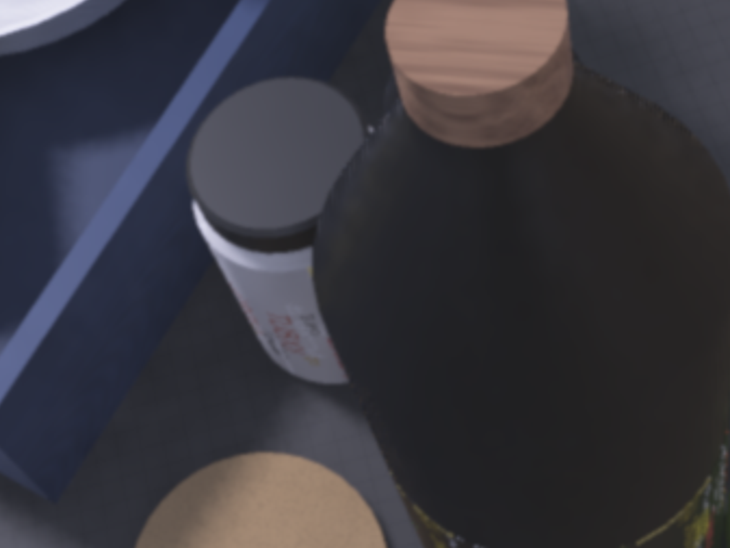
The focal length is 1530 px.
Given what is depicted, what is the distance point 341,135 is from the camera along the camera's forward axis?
0.49m

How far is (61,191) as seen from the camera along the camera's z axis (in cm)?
64.3

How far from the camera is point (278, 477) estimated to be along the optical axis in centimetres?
56.4

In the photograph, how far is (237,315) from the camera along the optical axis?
1.980ft

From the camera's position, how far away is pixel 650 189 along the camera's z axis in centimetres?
29.8

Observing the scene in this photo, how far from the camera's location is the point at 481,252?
11.32 inches

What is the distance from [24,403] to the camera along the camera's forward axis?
0.53 m
